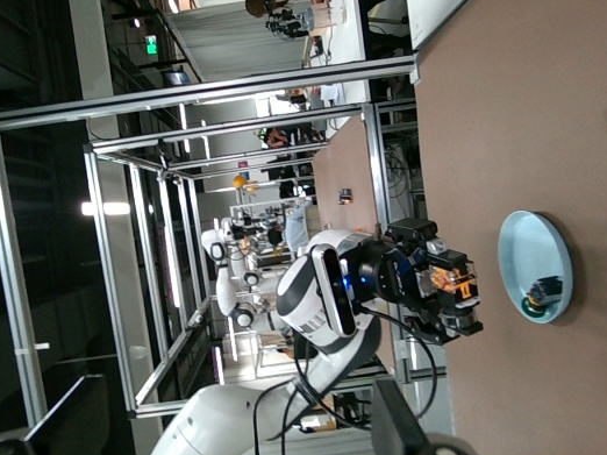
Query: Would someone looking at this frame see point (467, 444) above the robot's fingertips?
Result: No
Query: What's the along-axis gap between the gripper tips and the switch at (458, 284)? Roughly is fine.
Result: Around 0.31 m
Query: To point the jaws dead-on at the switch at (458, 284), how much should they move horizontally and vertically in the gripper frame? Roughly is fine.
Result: 0.21 m right, 0.04 m down
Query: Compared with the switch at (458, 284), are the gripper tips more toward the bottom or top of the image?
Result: Bottom
